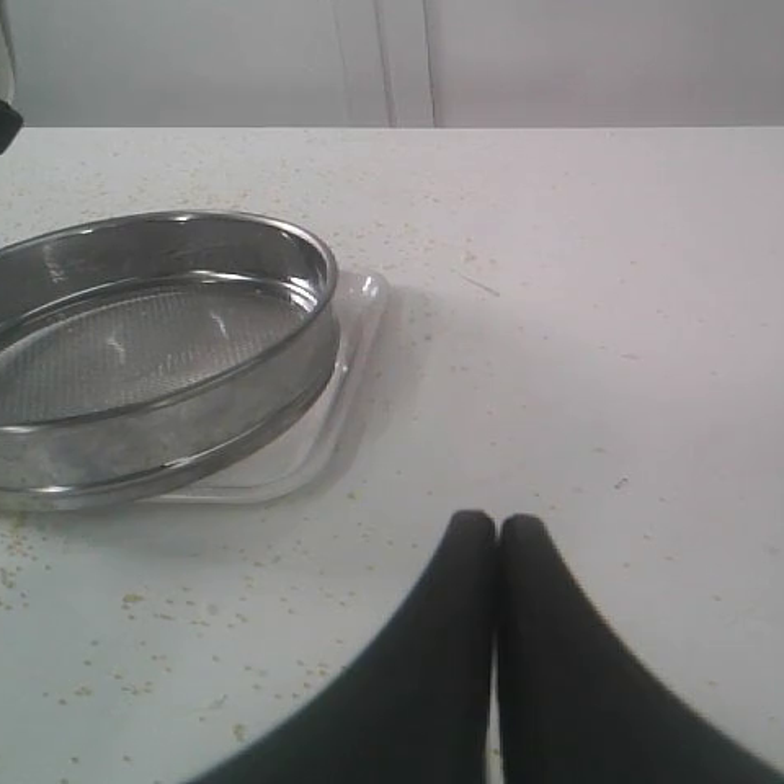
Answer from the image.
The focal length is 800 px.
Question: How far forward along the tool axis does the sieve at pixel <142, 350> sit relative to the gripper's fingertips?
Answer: 322 millimeters or so.

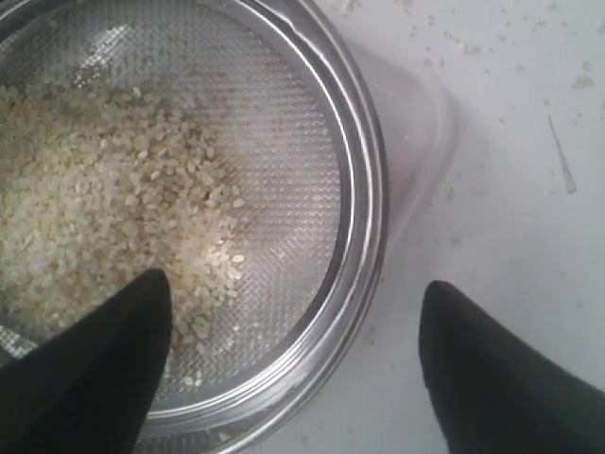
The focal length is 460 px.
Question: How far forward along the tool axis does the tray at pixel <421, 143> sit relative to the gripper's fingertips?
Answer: 112 millimeters or so.

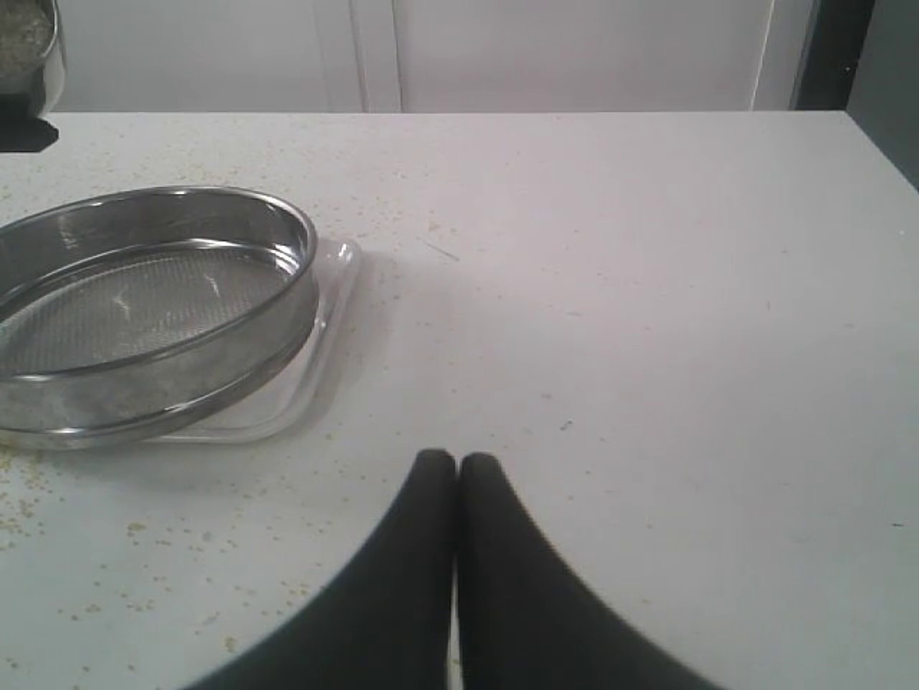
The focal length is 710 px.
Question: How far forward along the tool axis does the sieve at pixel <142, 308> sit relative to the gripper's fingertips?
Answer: 322 millimeters or so.

